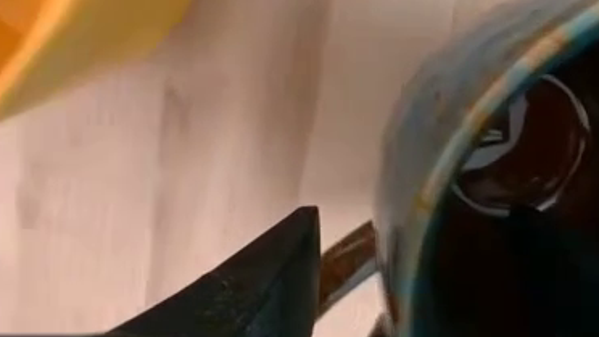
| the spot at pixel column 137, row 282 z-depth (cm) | 19.9 |
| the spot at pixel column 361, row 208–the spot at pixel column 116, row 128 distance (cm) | 8.7 |
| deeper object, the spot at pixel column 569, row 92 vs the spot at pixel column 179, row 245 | spot at pixel column 179, row 245 |
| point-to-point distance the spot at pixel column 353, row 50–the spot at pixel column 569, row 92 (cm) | 7.2 |
